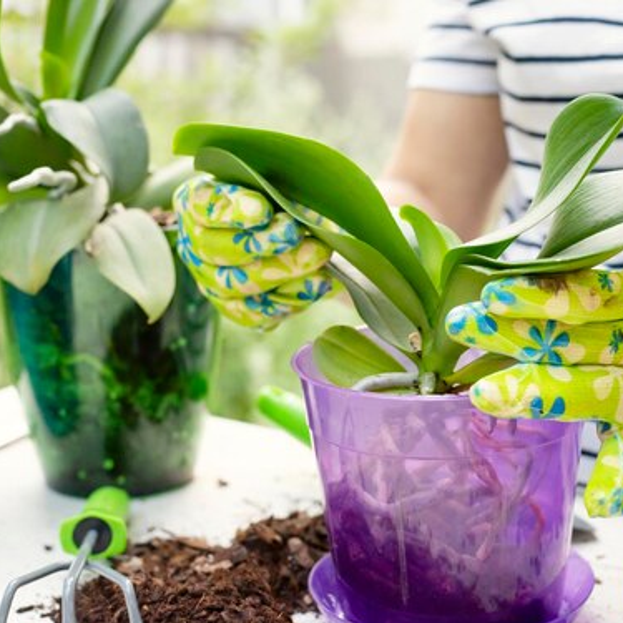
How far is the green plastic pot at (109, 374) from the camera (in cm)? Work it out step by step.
Endpoints: (80, 250), (80, 497)
Real span ≈ 18.7 cm
Span in the image = 497 - 250 = 247 px
Focal length ≈ 1140 px
Depth = focal length * real span / span in the image = 1140 * 18.7 / 247 = 86.3 cm
